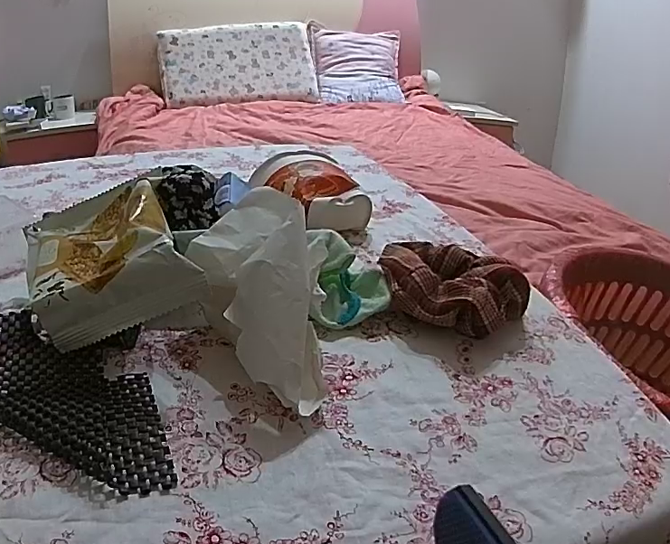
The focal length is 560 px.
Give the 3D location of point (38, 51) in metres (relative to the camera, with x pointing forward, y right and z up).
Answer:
(2.113, -1.259, 1.043)

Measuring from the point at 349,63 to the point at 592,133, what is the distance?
1564mm

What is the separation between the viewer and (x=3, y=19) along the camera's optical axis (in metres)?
1.990

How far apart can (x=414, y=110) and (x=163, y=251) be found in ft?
7.394

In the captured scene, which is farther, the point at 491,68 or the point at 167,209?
the point at 491,68

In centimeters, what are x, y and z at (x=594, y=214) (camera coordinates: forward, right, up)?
(137.7, 70.1, 16.6)

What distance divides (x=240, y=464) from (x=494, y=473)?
0.361 ft

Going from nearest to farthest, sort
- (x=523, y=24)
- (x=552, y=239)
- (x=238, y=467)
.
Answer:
(x=238, y=467)
(x=552, y=239)
(x=523, y=24)

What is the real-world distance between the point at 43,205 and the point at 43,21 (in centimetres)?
217.3

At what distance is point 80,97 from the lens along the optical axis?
7.466ft

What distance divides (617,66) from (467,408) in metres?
3.184

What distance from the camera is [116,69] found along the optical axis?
2.201 metres

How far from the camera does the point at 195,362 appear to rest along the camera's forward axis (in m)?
0.272

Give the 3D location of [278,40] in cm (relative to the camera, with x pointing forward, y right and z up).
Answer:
(229.9, -20.6, 102.0)

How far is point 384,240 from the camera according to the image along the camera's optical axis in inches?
17.10

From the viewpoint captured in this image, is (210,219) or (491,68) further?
(491,68)

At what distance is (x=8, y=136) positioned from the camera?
1953mm

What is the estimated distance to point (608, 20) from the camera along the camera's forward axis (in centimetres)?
270.4

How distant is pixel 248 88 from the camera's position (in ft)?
7.341

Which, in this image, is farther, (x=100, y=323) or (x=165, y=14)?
(x=165, y=14)

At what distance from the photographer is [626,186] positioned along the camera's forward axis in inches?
111.02

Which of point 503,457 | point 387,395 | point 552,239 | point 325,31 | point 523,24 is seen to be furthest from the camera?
point 523,24

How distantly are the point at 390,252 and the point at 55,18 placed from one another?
7.899 ft
